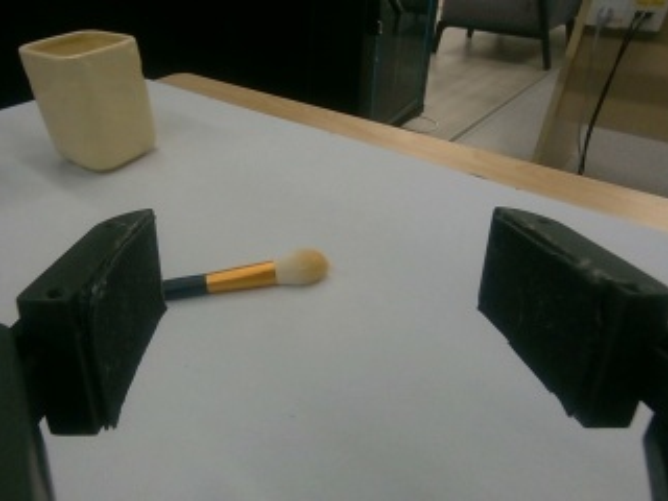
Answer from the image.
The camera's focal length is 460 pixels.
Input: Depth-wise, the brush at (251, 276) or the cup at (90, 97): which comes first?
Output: Going with the brush.
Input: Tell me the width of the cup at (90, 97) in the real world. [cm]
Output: Best guess: 10.2 cm.
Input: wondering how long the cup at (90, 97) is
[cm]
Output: Probably 14.3 cm.
